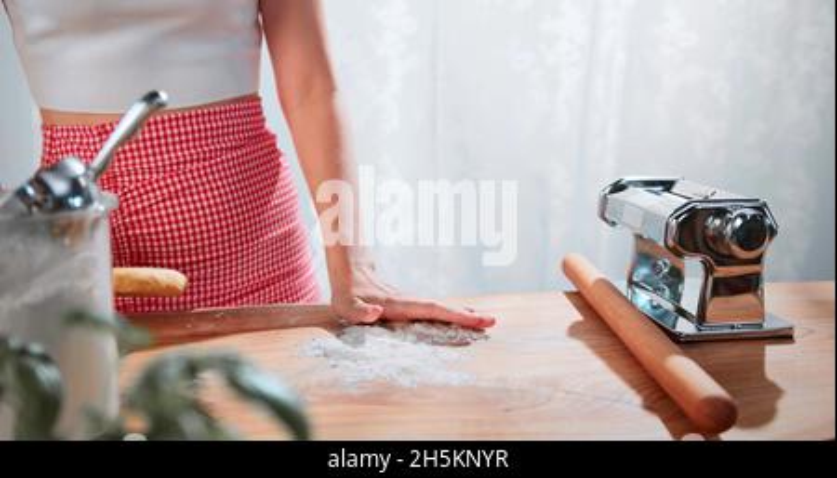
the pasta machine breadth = 0.2m
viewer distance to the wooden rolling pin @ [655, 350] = 1.6m
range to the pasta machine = 1.7m
